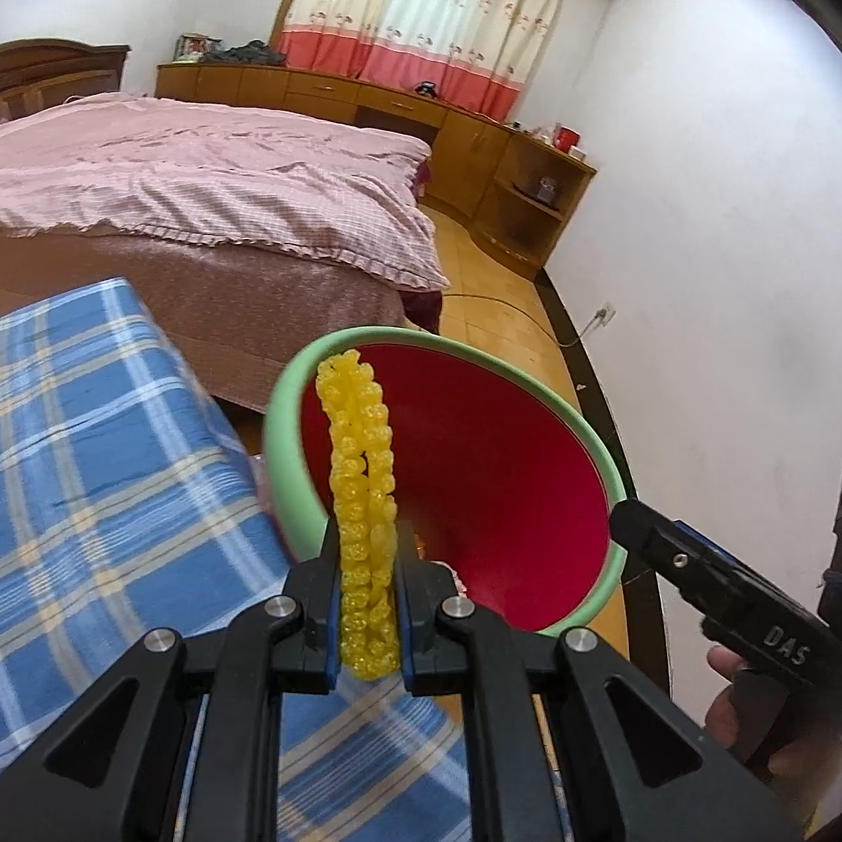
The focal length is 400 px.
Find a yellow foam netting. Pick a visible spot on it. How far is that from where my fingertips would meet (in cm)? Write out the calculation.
Where the fingertips would meet: at (374, 532), depth ≈ 13.1 cm
Yellow foam netting: at (361, 466), depth ≈ 9.7 cm
Forward = object depth − fingertip depth = 9.7 − 13.1 = -3.4 cm
Right of the fingertips ≈ -0.3 cm
Down from the fingertips ≈ -2.6 cm
Distance = √(forward² + right² + down²) = √((-3.4)² + (-0.3)² + (-2.6)²) = 4.3 cm
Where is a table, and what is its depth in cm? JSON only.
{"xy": [56, 466], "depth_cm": 17.1}
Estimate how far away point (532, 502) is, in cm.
32.5
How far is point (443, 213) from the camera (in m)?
2.469
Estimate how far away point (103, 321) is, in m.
0.251
